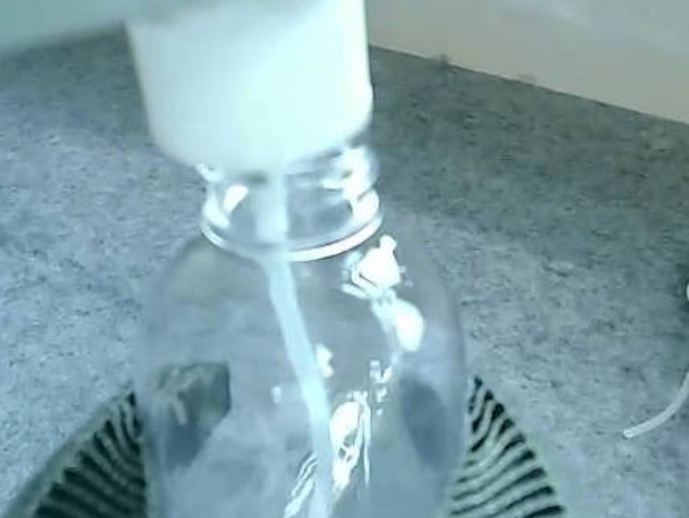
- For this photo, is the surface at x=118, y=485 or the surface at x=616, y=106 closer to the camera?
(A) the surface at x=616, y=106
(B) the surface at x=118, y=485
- (B)
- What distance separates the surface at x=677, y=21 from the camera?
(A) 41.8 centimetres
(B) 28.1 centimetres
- (A)
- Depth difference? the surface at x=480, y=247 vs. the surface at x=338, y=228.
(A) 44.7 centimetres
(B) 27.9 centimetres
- (B)
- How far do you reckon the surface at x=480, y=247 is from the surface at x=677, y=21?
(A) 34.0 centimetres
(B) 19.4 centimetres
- (B)
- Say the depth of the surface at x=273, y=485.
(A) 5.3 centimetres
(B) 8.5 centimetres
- (B)
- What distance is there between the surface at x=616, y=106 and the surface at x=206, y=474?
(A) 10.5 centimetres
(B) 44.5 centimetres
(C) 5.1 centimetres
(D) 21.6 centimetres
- (B)
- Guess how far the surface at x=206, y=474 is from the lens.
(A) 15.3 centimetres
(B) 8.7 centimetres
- (B)
